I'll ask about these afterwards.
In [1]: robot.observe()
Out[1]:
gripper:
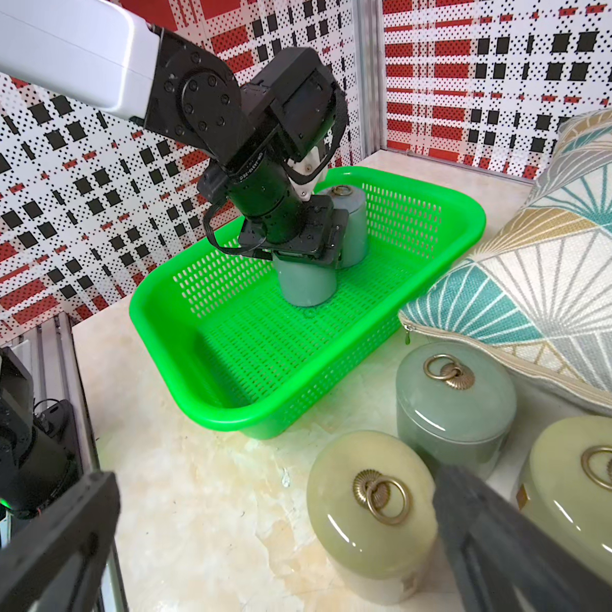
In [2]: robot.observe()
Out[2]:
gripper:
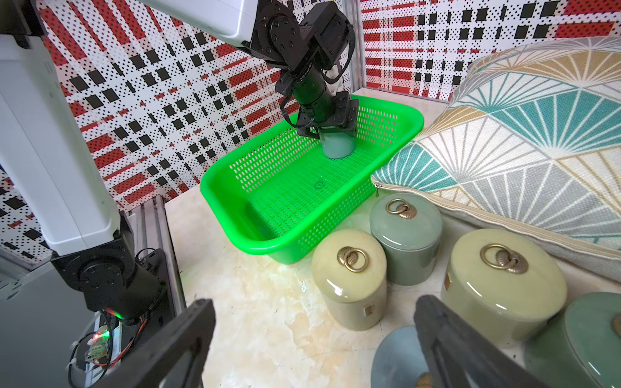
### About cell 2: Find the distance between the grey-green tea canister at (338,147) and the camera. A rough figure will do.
483 mm

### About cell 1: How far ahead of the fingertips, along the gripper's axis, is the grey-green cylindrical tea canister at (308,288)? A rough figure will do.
339 mm

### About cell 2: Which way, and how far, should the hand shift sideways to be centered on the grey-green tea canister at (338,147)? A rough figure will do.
right 56 mm

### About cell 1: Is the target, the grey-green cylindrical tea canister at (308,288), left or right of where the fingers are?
right

